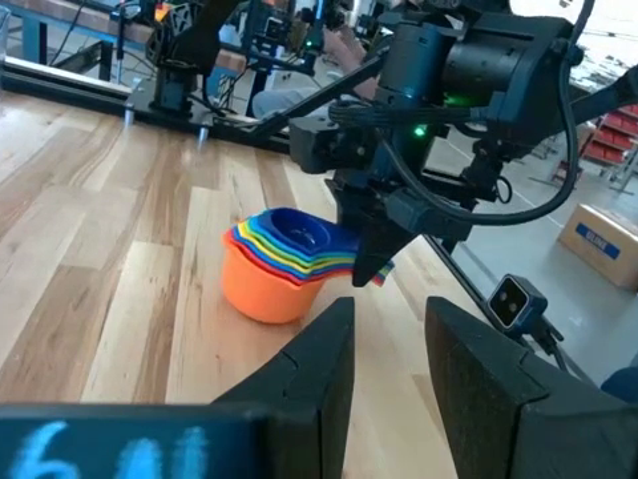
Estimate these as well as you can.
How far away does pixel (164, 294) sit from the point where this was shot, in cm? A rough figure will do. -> 35 cm from the camera.
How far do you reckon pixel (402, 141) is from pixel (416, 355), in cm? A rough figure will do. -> Around 18 cm, point to point.
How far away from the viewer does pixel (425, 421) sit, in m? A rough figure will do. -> It's roughly 0.30 m from the lens.
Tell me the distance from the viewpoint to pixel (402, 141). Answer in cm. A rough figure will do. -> 31 cm.
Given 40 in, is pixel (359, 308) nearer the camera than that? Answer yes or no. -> Yes.
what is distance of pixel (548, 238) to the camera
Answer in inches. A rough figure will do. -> I'd say 146 in.
